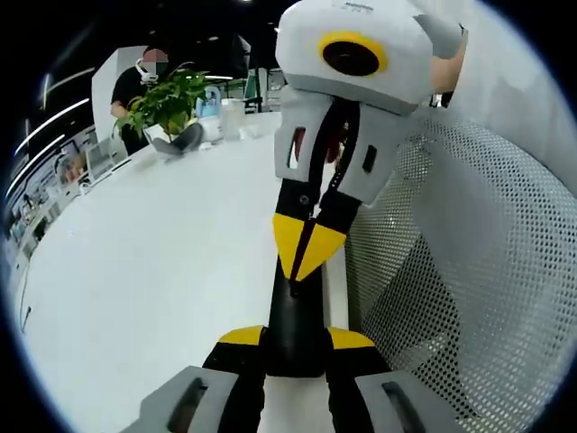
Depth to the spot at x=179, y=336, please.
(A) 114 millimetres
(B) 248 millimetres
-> A
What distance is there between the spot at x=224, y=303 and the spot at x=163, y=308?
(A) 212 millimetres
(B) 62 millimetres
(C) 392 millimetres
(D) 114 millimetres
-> B
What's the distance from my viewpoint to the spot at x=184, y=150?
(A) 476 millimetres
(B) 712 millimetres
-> A
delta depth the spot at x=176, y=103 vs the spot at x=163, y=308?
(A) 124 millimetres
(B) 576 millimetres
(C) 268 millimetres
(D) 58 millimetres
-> C
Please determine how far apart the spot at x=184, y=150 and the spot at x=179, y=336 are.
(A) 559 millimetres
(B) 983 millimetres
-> A
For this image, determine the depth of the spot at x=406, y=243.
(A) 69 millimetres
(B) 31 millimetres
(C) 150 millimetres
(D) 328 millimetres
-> C
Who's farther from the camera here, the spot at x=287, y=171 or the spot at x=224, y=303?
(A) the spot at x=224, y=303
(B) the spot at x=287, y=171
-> A
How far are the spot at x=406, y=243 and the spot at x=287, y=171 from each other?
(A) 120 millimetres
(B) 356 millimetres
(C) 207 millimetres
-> A
